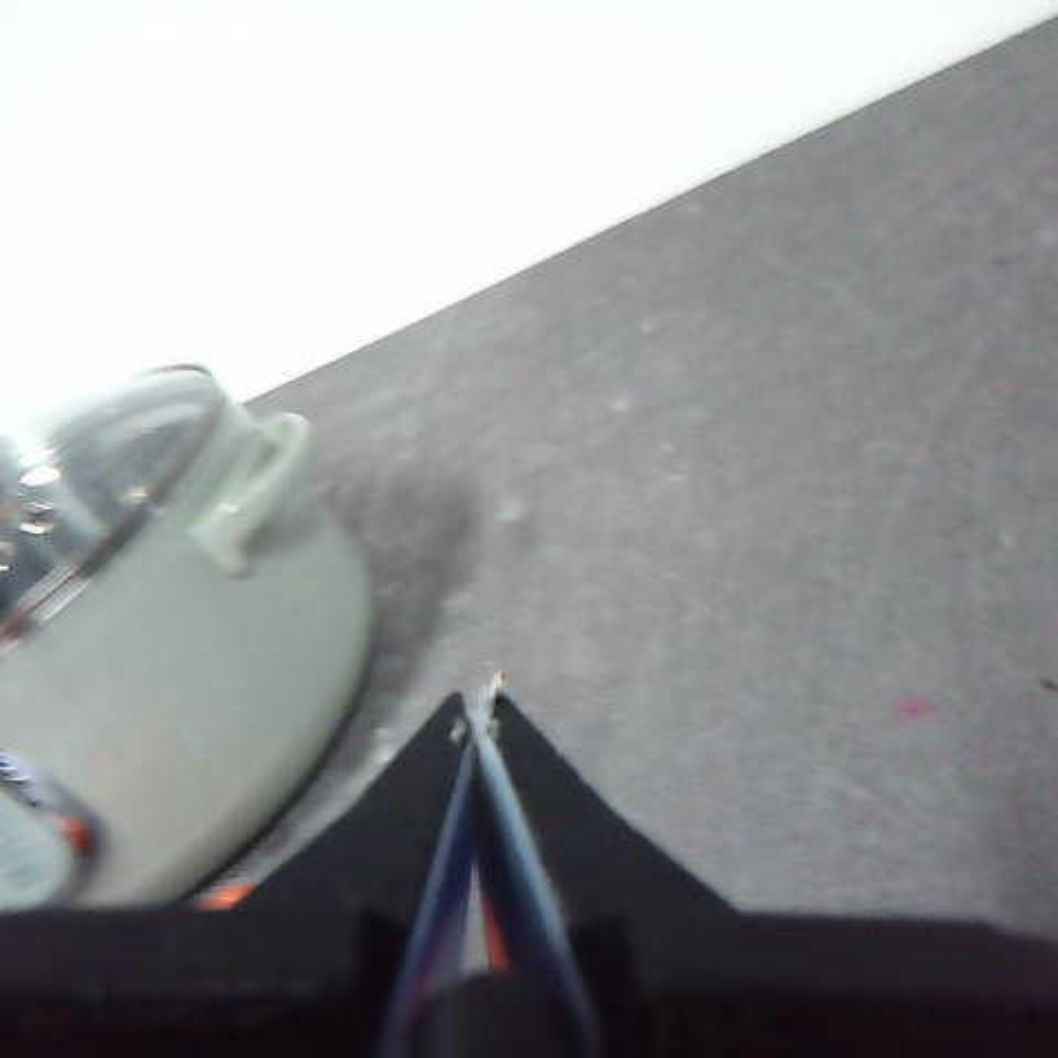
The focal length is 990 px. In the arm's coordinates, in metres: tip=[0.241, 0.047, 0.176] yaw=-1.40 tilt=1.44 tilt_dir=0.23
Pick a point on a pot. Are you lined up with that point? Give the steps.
Pot: at (84, 682)
Where the gripper would land if lowered straight down: below the picture
Offset right in the picture ≈ -0.168 m
Offset up in the picture ≈ 0.160 m
Picture right, in the arm's axes = (cos(yaw), sin(yaw)) = (cos(-1.40), sin(-1.40)) = (0.170, -0.985)
Picture up, in the arm's axes = (-sin(yaw), cos(yaw)) = (0.985, 0.170)
Move = offset right · picture right + offset up · picture up = -0.168 · (0.170, -0.985) + 0.160 · (0.985, 0.170) = (0.129, 0.193) m
Target = tip + move = (0.241, 0.047) + (0.129, 0.193) = (0.370, 0.240) m
Distance to move = √(0.129² + 0.193²) = 0.232 m
Lined up (within 0.02 m)? 0.232 ≥ 0.02, so no
